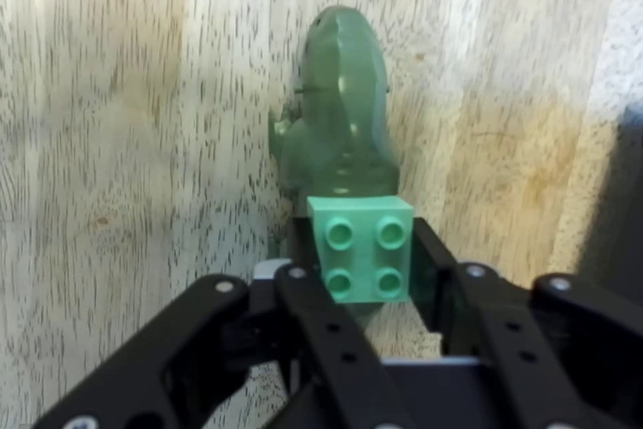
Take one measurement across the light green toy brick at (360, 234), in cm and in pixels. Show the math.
Actual size ~ 3.4 cm
Edge pixels: (360, 198), (361, 302)
Size in the image = sqrt((361 - 360)**2 + (302 - 198)**2) = 104 px
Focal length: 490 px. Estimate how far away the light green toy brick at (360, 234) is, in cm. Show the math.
Depth = focal length * actual size / size in the image = 490 * 3.4 / 104 = 16.0 cm
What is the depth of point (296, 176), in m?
0.18
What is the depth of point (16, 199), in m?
0.21
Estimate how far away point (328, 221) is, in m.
0.15
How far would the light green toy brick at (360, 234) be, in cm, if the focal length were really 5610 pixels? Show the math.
Depth = focal length * actual size / size in the image = 5610 * 3.4 / 104 = 183.4 cm
